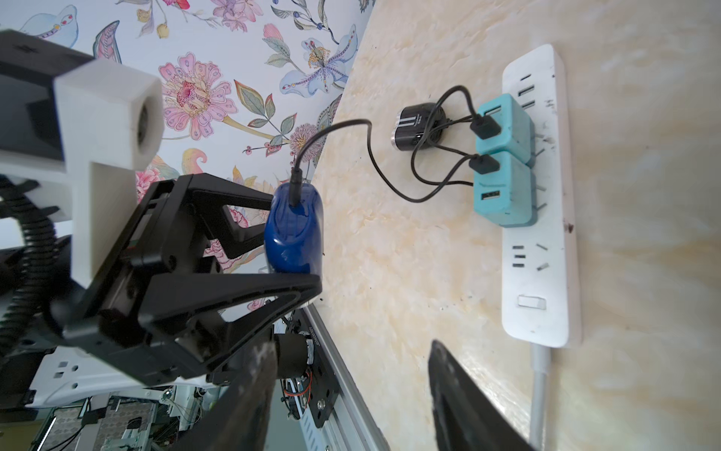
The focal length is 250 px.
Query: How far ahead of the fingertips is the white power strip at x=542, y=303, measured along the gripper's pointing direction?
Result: 6.7 cm
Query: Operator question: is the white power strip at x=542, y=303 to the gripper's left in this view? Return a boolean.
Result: false
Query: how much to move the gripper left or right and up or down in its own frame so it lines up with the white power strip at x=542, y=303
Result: 12.8 cm right; 3.8 cm down
